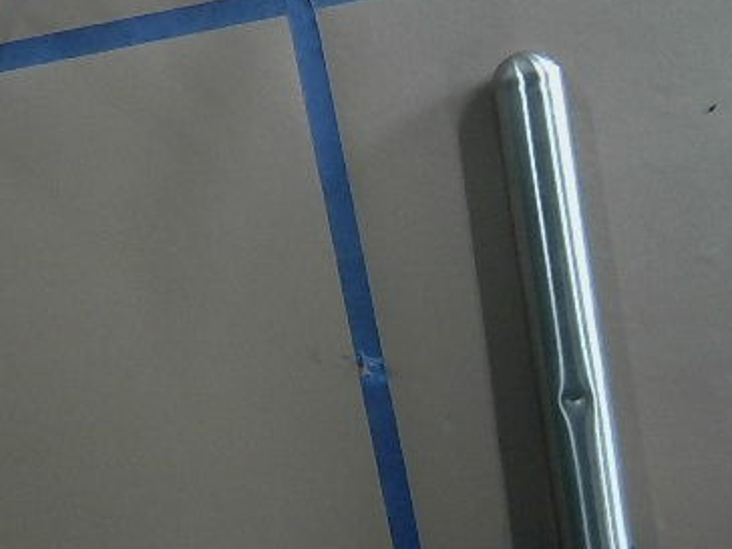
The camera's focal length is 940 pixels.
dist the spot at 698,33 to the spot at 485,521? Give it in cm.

approx 19.1 centimeters

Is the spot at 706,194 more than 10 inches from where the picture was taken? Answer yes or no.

yes

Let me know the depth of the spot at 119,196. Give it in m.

I'd estimate 0.325 meters.

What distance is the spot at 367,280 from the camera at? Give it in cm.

It's about 33.8 centimeters away.

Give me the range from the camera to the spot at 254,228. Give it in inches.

I'd say 13.0 inches.

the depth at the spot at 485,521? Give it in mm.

Approximately 353 millimeters.

